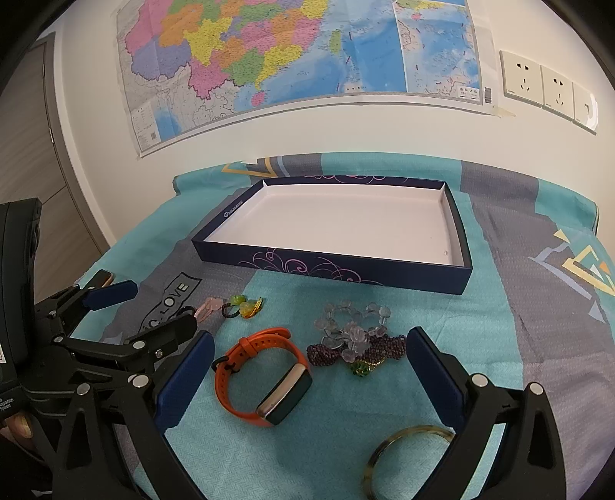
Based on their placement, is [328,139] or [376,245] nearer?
[376,245]

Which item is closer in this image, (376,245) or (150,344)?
(150,344)

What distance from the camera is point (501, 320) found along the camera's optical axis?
0.143m

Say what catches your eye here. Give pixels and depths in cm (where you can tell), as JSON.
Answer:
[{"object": "bangle", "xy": [404, 453]}, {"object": "map", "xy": [300, 57]}, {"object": "orange watch", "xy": [265, 375], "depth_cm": 15.5}]

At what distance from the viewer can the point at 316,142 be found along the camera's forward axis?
0.402m

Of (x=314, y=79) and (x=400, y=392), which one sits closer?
(x=400, y=392)

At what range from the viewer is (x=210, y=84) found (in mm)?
368

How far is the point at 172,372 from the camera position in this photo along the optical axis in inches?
2.75

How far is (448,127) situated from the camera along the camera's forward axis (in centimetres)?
29.2

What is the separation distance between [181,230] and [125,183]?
68.0cm

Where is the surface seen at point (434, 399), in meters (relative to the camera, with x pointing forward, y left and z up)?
(0.074, -0.051, -0.054)

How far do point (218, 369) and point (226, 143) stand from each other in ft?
1.609

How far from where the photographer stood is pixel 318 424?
123 mm

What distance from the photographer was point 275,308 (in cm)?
20.3

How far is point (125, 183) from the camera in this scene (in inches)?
27.39

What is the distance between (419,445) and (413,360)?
62mm

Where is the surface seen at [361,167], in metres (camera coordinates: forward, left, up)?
(0.384, -0.094, 0.174)

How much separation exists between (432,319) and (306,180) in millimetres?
283
